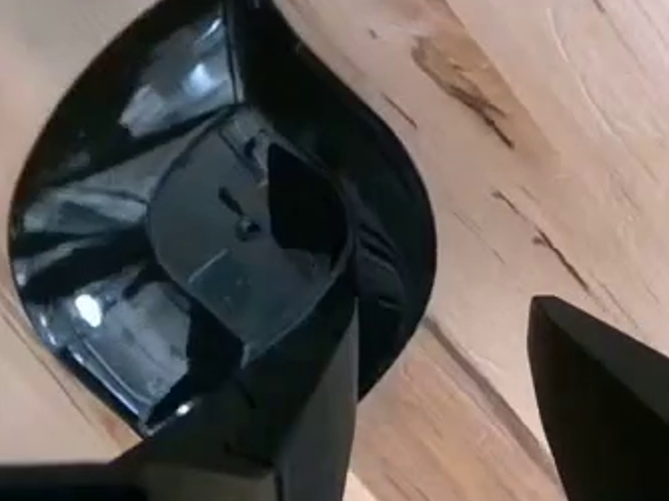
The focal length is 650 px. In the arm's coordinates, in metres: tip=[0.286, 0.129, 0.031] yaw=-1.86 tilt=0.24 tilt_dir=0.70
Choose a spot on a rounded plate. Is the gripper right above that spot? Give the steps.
Rounded plate: pixel (121, 271)
Going straight down, the gripper lands at: (468, 250)
Gap right in the image ≈ -0.071 m
Gap up in the image ≈ 0.000 m
Image right, in the arm's axes = (cos(yaw), sin(yaw)) = (cos(-1.86), sin(-1.86)) = (-0.285, -0.958)
Image up, in the arm's axes = (-sin(yaw), cos(yaw)) = (0.958, -0.285)
Move = gap right × image right + gap up × image up = -0.071 × (-0.285, -0.958) + 0.000 × (0.958, -0.285) = (0.020, 0.068) m
Goal = tip + move = (0.286, 0.129) + (0.020, 0.068) = (0.306, 0.197) m
Length of the move = √(0.020² + 0.068²) = 0.071 m
Lined up (within 0.02 m)? 0.071 ≥ 0.02, so no
